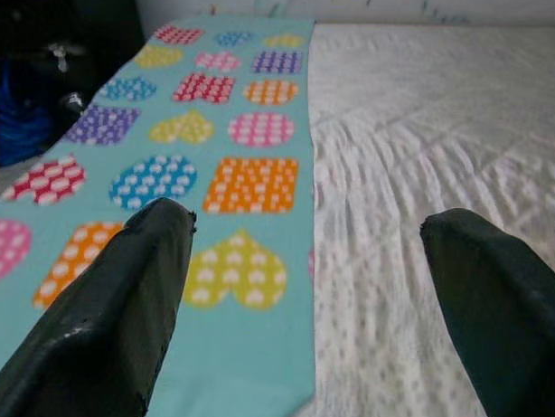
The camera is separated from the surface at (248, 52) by 101.6 centimeters.
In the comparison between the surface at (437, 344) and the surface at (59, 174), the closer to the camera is the surface at (437, 344).
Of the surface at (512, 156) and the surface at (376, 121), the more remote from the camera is the surface at (376, 121).
